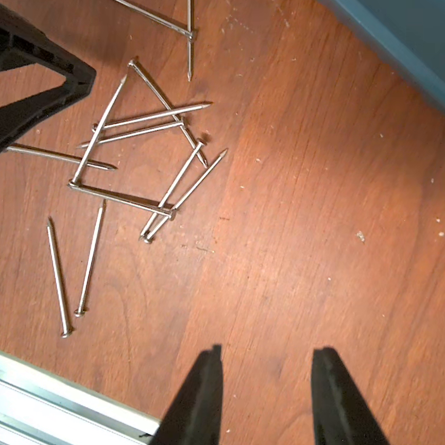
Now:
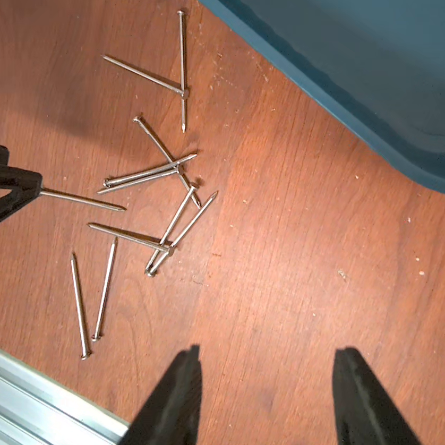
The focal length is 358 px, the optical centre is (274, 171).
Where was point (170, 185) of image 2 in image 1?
[171, 141]
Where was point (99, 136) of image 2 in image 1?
hidden
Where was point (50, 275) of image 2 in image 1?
[20, 244]
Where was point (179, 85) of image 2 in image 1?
[185, 26]
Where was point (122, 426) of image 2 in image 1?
[112, 407]
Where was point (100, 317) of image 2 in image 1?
[84, 290]
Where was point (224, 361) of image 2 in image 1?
[230, 331]
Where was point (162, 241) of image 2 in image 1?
[161, 205]
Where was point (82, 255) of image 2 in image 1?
[61, 220]
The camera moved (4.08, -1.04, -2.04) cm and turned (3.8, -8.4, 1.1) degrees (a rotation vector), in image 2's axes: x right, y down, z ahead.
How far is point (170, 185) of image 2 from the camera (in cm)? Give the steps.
Match in image 1: (171, 141)
Lens distortion: small
Corrected for the turn = (171, 141) rotated by (-3.8, 8.4, -1.1) degrees = (226, 167)
Disparity in x = 226 - 170 = 56 px
Pixels from centre = 226 - 274 = -48 px
Depth = (focal length * move right - pixels from centre * move ahead) / disparity = (358 * 4.08 - (-48) * (-2.04)) / 56 = (1460.64 - 97.92) / 56 = 1362.72 / 56 = 24.3 cm
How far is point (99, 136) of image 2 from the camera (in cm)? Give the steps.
Match in image 1: hidden, so can't triangulate
Depth ≈ 25.5 cm
